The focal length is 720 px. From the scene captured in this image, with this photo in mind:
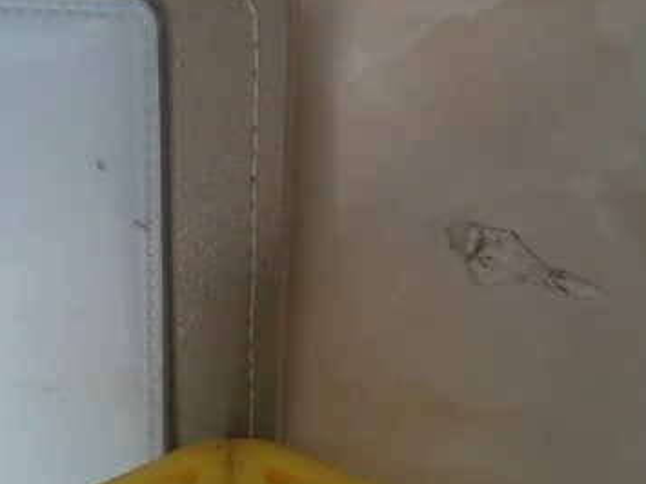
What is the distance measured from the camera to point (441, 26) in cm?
7.9

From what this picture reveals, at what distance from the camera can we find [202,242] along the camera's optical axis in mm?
83

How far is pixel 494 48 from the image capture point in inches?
3.10

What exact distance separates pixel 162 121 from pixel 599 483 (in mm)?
66

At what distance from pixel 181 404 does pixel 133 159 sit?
0.103 feet

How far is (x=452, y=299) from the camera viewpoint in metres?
0.087

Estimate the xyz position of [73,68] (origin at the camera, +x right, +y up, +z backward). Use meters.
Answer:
(-0.029, 0.020, -0.079)

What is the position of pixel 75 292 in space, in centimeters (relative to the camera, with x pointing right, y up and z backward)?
(-3.1, -0.6, -8.7)

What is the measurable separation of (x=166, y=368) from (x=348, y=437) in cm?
2.5

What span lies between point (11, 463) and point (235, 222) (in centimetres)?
4.9

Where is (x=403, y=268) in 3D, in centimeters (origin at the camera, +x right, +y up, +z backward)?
(0.9, -0.3, -8.7)

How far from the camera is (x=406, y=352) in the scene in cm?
8.9

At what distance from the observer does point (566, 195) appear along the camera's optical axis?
8.1cm

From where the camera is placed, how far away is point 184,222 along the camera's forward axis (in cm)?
8.2

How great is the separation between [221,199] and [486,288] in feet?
0.106

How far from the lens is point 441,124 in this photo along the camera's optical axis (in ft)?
0.268

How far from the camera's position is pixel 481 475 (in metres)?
0.091
